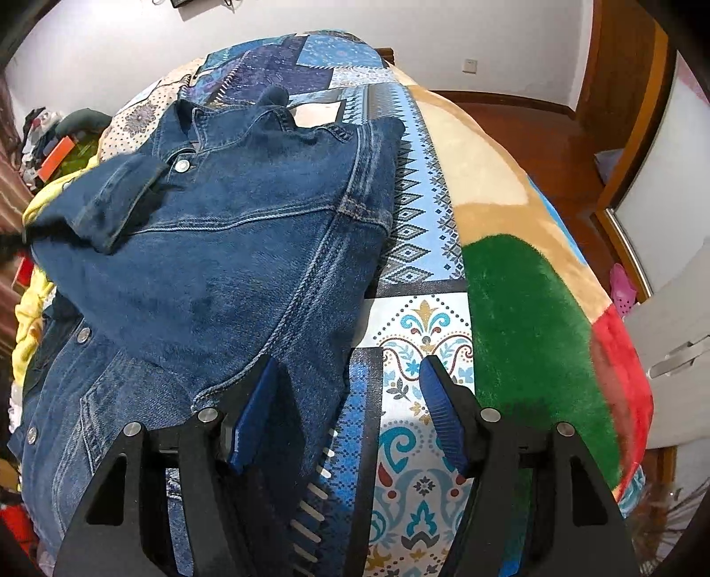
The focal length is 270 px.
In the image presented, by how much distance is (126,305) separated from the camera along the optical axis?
0.475ft

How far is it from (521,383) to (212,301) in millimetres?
161

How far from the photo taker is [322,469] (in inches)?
3.97

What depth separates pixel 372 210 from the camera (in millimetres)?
146

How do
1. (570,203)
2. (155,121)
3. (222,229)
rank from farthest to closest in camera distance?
(570,203) → (155,121) → (222,229)

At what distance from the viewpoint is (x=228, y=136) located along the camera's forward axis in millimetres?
246

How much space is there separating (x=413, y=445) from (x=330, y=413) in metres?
0.039

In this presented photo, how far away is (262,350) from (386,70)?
599 mm

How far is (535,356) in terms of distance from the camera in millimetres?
112

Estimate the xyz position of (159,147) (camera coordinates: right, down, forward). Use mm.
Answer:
(-229, -179, 240)

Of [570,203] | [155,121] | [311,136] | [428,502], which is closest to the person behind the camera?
[428,502]

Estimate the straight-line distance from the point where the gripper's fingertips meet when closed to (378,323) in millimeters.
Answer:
27

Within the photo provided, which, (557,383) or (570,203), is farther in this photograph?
(570,203)

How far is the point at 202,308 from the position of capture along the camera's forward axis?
13.1cm

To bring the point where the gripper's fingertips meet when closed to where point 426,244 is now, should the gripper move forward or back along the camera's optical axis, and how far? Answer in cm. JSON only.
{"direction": "forward", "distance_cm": 2.1}

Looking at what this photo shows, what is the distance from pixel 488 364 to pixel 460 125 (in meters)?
0.238

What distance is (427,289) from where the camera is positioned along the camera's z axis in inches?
5.44

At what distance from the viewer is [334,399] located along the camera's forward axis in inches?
4.58

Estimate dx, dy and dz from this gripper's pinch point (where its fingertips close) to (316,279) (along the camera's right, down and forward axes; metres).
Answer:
(-0.016, -0.043, 0.001)

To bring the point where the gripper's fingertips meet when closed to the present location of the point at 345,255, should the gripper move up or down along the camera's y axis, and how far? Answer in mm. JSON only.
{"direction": "up", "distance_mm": 56}

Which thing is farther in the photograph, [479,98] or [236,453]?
[479,98]

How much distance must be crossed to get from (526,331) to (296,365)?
116 mm

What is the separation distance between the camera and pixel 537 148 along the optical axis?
100.1cm

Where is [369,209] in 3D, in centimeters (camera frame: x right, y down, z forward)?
(1.3, -4.6, 14.5)

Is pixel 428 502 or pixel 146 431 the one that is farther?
pixel 428 502

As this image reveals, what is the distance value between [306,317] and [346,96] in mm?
316

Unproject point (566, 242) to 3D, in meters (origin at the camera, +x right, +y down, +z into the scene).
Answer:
(0.183, -0.043, 0.170)
